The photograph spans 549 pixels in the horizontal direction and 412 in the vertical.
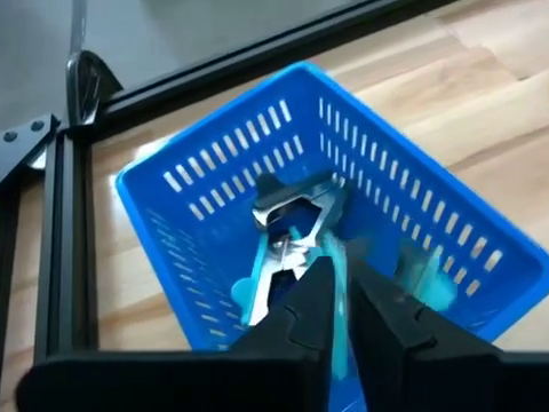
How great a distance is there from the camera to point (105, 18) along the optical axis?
2306mm

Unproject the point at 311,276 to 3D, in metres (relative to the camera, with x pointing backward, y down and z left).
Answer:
(-0.092, 0.017, -0.009)

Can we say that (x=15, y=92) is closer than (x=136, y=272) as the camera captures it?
No

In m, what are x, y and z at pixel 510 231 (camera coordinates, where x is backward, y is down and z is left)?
(-0.115, 0.008, -0.077)

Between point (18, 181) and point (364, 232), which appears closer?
point (364, 232)

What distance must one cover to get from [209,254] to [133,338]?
0.06 metres

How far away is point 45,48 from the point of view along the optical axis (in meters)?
2.18

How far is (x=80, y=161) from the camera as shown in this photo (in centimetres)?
25.3

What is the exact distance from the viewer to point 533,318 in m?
0.15

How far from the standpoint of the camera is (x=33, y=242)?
0.24 meters

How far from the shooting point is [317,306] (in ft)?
0.24

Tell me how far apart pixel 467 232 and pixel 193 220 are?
0.438 feet

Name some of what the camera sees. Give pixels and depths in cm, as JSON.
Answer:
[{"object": "blue basket", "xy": [474, 246], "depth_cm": 13.2}, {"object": "staple remover", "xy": [293, 229], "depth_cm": 17.5}]

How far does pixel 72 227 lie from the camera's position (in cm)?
21.6

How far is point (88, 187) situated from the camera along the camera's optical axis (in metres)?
0.25

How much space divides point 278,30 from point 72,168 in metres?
0.17

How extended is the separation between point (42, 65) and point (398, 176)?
243.8cm

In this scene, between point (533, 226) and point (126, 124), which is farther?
point (126, 124)
